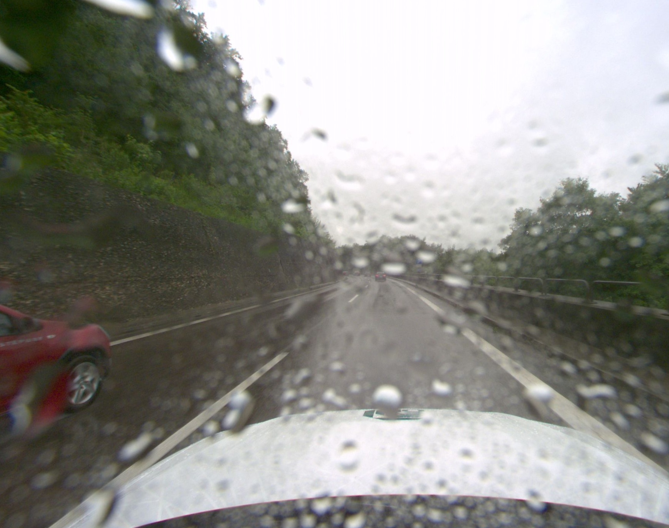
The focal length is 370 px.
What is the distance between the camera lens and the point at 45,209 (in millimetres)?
10151

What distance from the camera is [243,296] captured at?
20.3 metres

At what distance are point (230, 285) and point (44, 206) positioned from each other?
9.45 meters

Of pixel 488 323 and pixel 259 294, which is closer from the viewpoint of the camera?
pixel 488 323

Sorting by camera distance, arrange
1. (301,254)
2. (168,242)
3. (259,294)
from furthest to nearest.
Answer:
(301,254) > (259,294) > (168,242)

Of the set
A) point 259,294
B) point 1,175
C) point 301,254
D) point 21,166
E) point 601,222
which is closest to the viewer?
point 1,175

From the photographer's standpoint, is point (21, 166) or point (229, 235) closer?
point (21, 166)

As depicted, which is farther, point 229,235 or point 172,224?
point 229,235

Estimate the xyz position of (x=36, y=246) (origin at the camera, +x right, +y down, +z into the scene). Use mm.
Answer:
(-6640, -373, 9595)

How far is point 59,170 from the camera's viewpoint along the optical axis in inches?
431

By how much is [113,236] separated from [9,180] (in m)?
2.87

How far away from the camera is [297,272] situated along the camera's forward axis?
33528mm

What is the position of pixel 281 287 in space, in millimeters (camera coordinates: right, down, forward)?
(-3562, 1680, 27365)

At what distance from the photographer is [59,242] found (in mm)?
10261

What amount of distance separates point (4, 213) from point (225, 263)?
1023cm

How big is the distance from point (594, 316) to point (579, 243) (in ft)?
90.8

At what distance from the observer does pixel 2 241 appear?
887 centimetres

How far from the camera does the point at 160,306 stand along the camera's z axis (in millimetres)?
13324

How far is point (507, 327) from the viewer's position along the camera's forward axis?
825 centimetres

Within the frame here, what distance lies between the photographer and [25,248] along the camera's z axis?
30.6 ft

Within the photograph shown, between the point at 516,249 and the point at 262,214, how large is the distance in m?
22.5

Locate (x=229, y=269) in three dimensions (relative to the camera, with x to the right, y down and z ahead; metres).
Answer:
(-5.03, 0.28, 19.49)

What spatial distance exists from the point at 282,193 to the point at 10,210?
5725 centimetres
